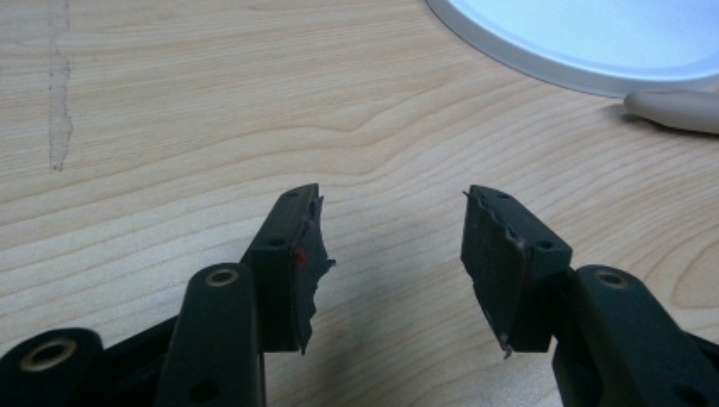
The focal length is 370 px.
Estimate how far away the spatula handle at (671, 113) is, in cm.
18.0
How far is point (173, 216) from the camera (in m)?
0.144
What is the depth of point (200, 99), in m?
0.177
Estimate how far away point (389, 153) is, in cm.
16.6
